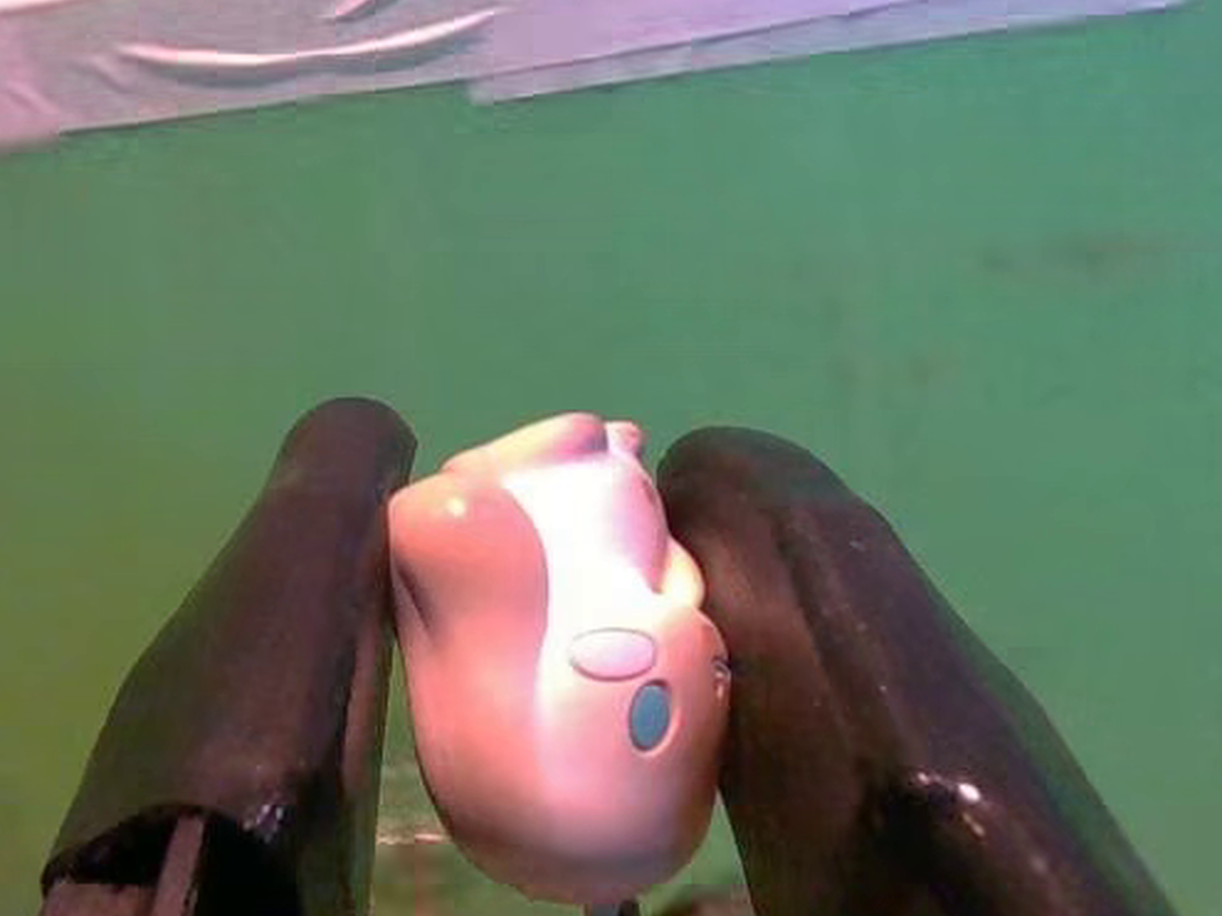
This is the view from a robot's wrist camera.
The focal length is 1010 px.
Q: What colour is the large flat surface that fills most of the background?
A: Green
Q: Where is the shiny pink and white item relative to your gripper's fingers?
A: It is between my two gripper fingers.
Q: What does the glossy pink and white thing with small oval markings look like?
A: It looks like a small, smooth animal-shaped toy or figurine.
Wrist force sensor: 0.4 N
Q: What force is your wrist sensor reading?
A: My wrist force sensor is reading 0.4 N.
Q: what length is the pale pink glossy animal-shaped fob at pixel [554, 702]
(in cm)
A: 3.6 centimetres.
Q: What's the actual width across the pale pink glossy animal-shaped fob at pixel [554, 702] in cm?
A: 2.4 centimetres.
